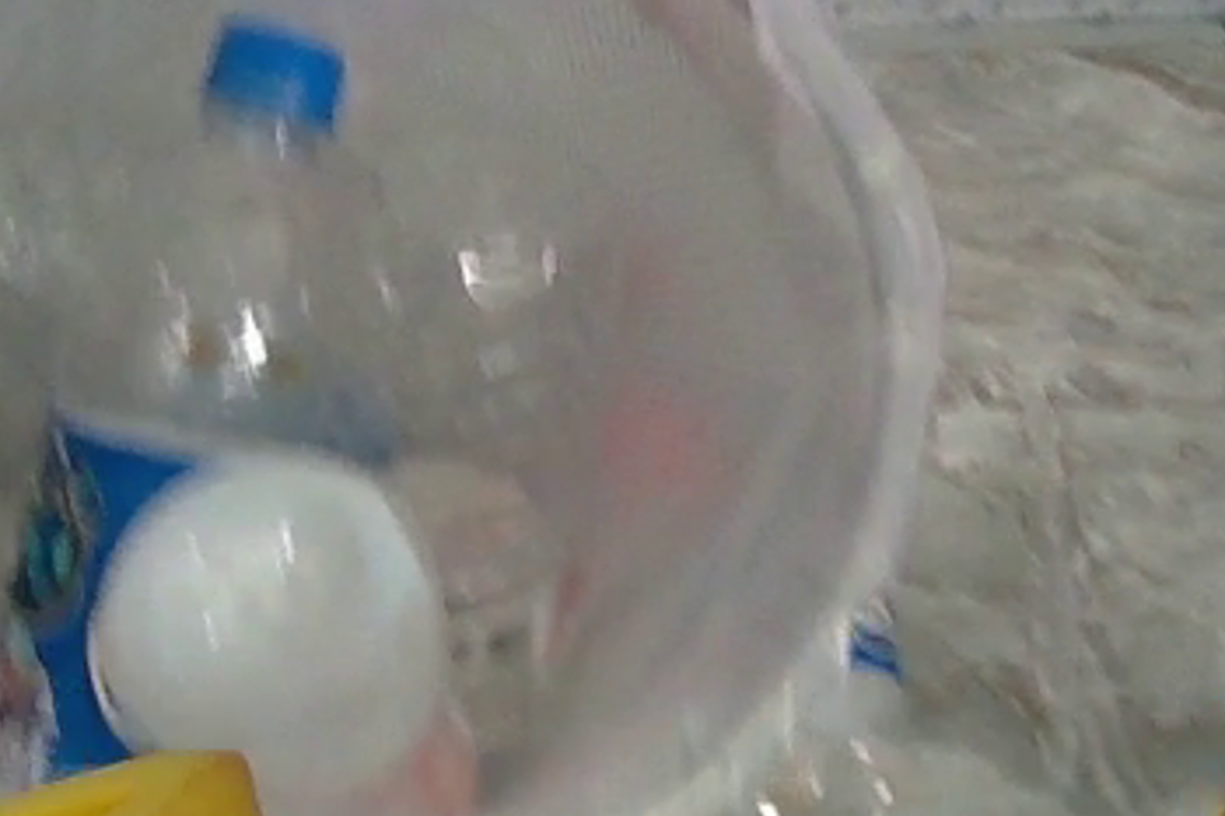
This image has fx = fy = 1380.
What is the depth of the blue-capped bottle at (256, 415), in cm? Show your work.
Actual size ≈ 7.6 cm
Edge pixels: (50, 379), (395, 440)
Size in pixels = √((395 - 50)² + (440 - 379)²) = 350 px
Distance from the camera = focal length · actual size / size in pixels = 1380 · 7.6 / 350 = 30.0 cm
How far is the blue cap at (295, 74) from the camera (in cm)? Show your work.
Actual size ≈ 2.8 cm
Edge pixels: (215, 55), (341, 86)
Size in pixels = √((341 - 215)² + (86 - 55)²) = 130 px
Distance from the camera = focal length · actual size / size in pixels = 1380 · 2.8 / 130 = 29.7 cm
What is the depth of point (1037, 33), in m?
0.836
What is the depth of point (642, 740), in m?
0.194
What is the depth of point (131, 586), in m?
0.230
